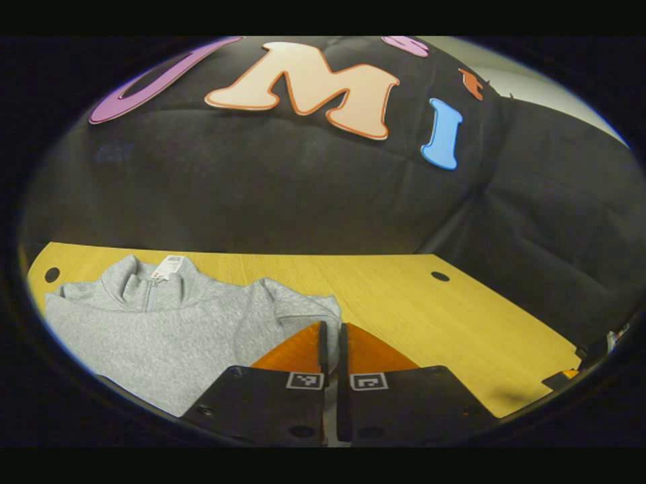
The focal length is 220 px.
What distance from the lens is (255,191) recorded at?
0.386 metres

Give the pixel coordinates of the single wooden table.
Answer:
(420, 316)

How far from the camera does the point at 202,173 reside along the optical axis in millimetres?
348

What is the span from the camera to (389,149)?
40.4cm

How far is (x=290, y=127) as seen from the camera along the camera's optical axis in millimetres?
340

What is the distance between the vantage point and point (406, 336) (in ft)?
0.933

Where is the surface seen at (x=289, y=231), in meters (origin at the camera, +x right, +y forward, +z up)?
(-0.071, 0.445, 0.025)

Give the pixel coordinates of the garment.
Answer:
(157, 329)

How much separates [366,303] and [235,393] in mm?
335

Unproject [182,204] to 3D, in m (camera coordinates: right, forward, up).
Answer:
(-0.285, 0.363, 0.086)

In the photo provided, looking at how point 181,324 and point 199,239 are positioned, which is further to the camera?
point 199,239

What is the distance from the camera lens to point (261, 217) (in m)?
0.410

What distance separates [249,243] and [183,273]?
163 millimetres

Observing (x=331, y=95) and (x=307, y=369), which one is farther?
(x=331, y=95)

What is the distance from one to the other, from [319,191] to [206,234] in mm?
252

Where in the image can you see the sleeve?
(285, 312)

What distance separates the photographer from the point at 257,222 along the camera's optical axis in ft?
1.353

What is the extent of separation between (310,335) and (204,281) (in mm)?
246

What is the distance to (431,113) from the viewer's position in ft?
1.267

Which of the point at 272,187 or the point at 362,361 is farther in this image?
the point at 272,187
